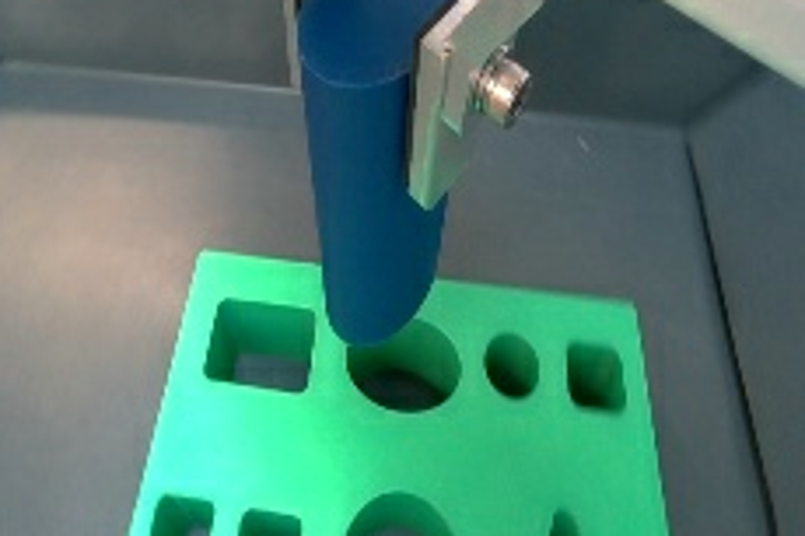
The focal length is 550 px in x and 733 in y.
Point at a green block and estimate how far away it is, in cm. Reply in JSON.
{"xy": [533, 443], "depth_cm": 25.2}
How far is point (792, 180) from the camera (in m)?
0.304
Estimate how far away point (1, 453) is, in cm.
30.7
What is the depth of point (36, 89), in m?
0.433
